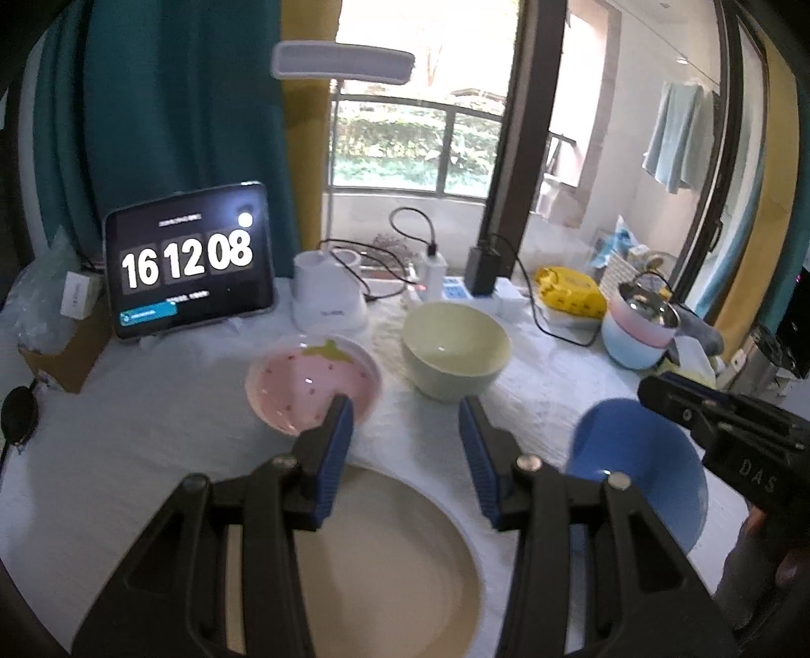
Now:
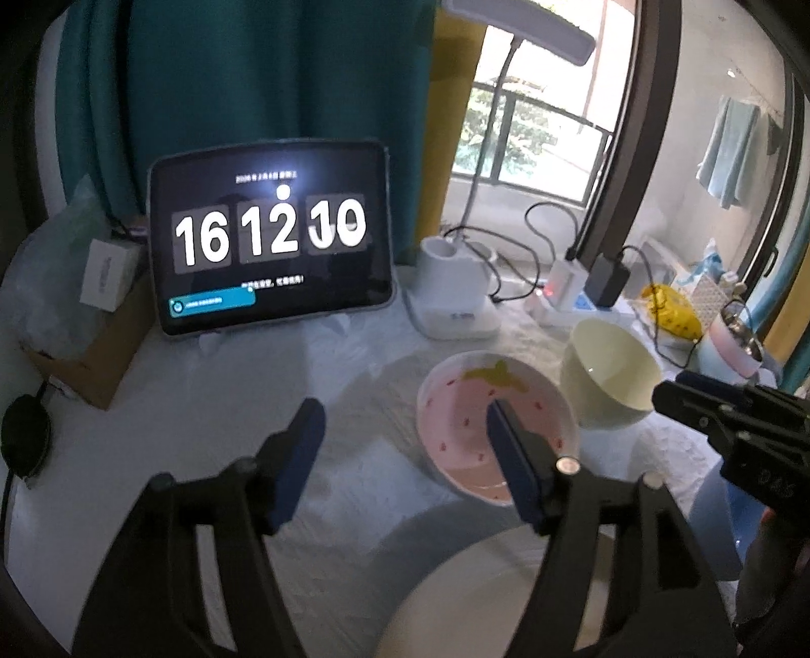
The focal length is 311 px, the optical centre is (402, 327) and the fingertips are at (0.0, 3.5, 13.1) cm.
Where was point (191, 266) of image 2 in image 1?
[133, 289]
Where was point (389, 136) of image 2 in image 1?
[266, 176]
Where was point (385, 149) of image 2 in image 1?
[263, 187]
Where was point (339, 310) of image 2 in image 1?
[235, 314]
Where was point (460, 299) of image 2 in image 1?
[331, 300]
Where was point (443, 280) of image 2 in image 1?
[312, 285]
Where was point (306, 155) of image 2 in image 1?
[206, 200]
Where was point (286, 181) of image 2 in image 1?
[193, 222]
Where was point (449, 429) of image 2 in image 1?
[293, 395]
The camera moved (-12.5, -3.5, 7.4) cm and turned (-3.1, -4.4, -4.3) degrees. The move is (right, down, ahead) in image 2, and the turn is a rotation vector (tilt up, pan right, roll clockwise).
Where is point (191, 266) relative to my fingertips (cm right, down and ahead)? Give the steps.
Same point in image 1: (133, 289)
Lens distortion: too large to triangulate
Estimated depth ≈ 23.7 cm
Right of the camera ≈ -19.7 cm
Down from the camera ≈ -5.6 cm
Offset = (right, down, depth) − fingertips = (-19.7, -5.6, 23.7) − (0.0, 3.5, 13.1) = (-19.7, -9.1, 10.6) cm
Between the fingers? no
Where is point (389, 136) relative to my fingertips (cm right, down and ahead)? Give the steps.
Same point in image 1: (266, 176)
Lens distortion: too large to triangulate
Estimated depth ≈ 27.3 cm
Right of the camera ≈ -1.3 cm
Down from the camera ≈ -19.3 cm
Offset = (right, down, depth) − fingertips = (-1.3, -19.3, 27.3) − (0.0, 3.5, 13.1) = (-1.3, -22.8, 14.2) cm
Between the fingers? no
